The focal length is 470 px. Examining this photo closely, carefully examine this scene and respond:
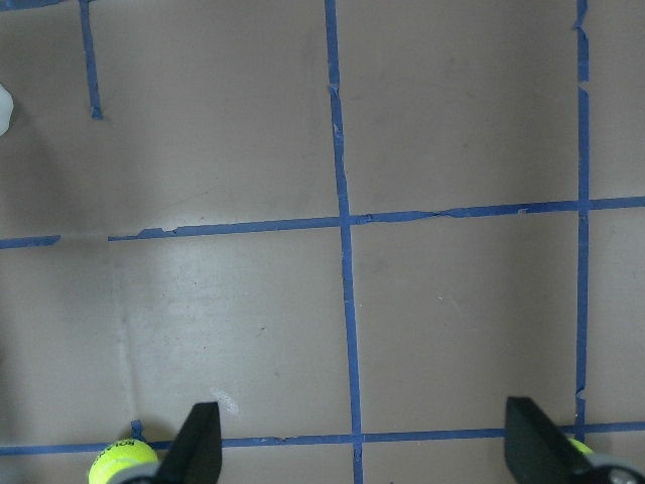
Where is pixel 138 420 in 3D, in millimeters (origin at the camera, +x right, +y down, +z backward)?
(-212, 203, -518)

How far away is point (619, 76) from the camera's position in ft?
1.46

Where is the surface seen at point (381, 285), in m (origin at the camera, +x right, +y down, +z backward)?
(0.055, 0.049, -0.484)

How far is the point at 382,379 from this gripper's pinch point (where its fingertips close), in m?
0.35

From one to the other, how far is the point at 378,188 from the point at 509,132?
0.453 ft

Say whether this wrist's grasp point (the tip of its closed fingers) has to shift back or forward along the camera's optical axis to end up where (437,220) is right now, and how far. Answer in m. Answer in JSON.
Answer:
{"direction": "forward", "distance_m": 0.312}

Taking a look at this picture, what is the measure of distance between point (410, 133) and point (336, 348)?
0.23 meters

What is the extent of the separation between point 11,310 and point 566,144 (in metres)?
0.61

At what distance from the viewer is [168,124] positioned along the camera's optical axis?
1.543ft

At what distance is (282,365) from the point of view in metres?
0.50

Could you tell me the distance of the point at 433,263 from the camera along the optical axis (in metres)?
0.48

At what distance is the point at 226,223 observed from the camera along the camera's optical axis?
48.2 cm

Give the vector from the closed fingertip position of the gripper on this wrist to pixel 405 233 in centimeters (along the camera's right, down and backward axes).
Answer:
(6.8, -6.6, -31.5)

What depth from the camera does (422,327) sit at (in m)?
0.49

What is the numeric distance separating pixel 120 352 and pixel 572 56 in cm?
55.2

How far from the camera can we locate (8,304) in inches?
19.91

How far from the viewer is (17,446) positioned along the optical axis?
1.738ft

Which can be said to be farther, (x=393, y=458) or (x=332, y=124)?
(x=393, y=458)

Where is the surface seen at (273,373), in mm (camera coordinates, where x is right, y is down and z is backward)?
(-59, 145, -503)

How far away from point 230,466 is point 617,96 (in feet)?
1.83

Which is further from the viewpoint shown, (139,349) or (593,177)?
(139,349)

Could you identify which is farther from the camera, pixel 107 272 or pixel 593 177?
pixel 107 272

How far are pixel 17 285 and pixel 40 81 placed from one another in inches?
8.58

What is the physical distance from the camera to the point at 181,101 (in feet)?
1.53

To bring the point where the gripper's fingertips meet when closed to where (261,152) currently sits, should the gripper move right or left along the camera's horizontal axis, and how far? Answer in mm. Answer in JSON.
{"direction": "left", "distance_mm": 78}
